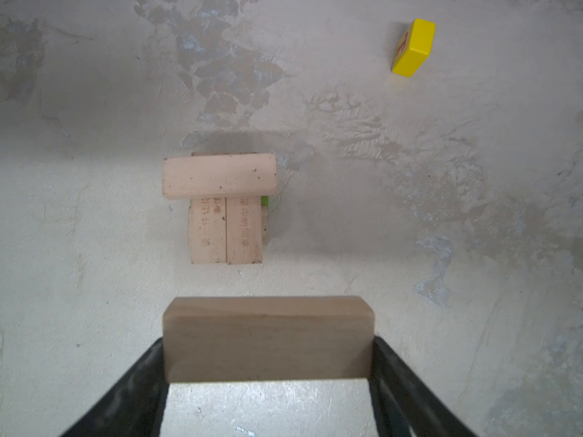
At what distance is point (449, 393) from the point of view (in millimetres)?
219

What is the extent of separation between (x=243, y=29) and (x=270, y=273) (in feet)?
0.717

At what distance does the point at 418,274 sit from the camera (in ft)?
0.745

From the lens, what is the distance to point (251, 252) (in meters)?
0.167

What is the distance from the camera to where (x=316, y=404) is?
0.673ft

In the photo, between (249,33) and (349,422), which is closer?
(349,422)

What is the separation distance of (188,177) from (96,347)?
0.159 m

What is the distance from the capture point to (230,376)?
86 millimetres

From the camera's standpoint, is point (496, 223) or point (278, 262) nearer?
point (278, 262)

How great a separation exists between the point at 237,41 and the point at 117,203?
18.0 cm

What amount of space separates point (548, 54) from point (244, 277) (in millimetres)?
358

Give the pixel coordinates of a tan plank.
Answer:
(267, 336)

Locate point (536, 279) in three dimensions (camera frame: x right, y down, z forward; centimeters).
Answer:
(21.3, 5.0, 23.9)

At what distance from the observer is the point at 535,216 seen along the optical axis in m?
0.246

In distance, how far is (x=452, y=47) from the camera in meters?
0.256

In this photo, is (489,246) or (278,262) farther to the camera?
(489,246)

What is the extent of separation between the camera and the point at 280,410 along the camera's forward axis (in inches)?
7.93

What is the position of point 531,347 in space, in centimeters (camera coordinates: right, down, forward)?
(20.2, 10.3, 23.2)
